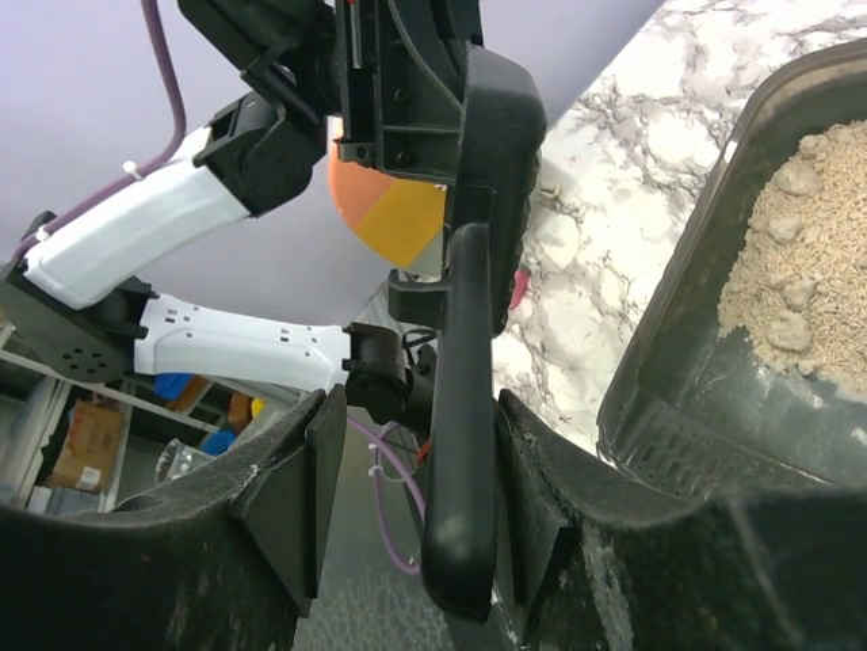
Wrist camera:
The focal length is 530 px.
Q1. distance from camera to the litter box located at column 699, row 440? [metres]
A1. approximately 0.342 metres

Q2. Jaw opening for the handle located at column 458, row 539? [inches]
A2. approximately 0.5 inches

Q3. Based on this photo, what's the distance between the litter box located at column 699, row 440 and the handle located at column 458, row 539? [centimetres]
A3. approximately 30.6 centimetres

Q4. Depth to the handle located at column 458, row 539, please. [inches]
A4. approximately 3.5 inches

